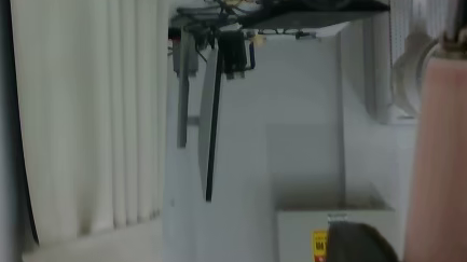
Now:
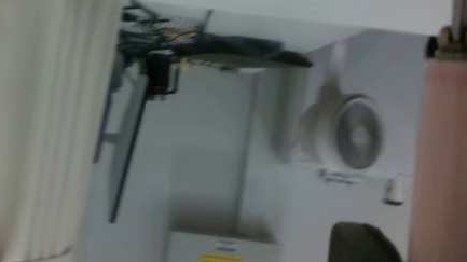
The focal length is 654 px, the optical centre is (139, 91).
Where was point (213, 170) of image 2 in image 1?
[309, 144]
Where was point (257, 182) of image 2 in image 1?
[358, 149]
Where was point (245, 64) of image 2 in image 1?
[320, 22]
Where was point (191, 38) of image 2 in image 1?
[255, 2]
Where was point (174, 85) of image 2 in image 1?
[251, 61]
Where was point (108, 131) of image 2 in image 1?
[189, 114]
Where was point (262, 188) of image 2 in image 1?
[365, 153]
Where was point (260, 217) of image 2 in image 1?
[368, 184]
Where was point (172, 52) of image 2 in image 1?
[241, 24]
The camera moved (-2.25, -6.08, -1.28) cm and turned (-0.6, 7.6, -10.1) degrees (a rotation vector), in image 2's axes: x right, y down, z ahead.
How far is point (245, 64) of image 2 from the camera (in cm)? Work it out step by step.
In image 1: (320, 22)
Lens distortion: small
Without the rotation = (320, 22) rotated by (0.6, -7.6, 10.1) degrees = (239, 42)
Parallax in y = 42 − 64 = -22 px
Pixels from centre = 42 − 91 = -49 px
Depth = (focal length × move down − pixels from centre × move ahead) / parallax = (654 × (-6.08) − (-49) × (-1.28)) / (-22) = (-3976.32 − 62.72) / (-22) = -4039.04 / (-22) = 183.6 cm
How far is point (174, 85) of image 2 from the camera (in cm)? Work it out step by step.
In image 1: (251, 61)
Lens distortion: small
Without the rotation = (251, 61) rotated by (0.6, -7.6, 10.1) degrees = (168, 67)
Parallax in y = 67 − 85 = -18 px
Pixels from centre = 67 − 91 = -24 px
Depth = (focal length × move down − pixels from centre × move ahead) / parallax = (654 × (-6.08) − (-24) × (-1.28)) / (-18) = (-3976.32 − 30.72) / (-18) = -4007.04 / (-18) = 222.6 cm
